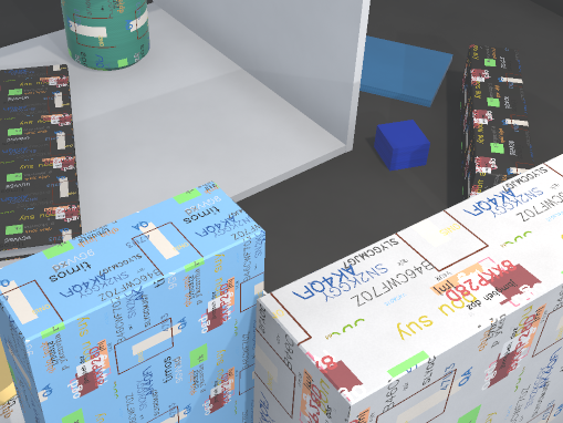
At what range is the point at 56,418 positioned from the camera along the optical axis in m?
0.290

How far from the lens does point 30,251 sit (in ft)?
1.746

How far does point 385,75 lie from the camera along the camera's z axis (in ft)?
2.374

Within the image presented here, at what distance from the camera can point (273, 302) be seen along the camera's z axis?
31.9 cm

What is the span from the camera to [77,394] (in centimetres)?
28.9

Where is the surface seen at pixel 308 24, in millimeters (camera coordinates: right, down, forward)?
(20, -143, 621)

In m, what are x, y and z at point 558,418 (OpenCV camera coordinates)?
(0.151, 0.113, 0.445)

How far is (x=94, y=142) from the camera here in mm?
631

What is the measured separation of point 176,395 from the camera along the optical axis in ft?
1.077

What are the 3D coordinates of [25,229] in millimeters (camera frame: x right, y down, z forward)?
(-171, 12, 538)

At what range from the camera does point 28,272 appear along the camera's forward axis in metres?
0.281

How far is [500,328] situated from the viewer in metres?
0.324
